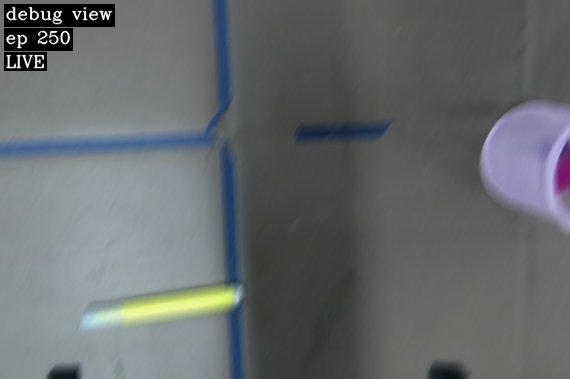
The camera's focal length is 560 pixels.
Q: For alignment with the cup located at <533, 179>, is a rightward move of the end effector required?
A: yes
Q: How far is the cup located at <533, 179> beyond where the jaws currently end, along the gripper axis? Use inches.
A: 8.6in
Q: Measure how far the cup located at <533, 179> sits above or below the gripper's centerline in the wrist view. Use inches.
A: up: 1.1in
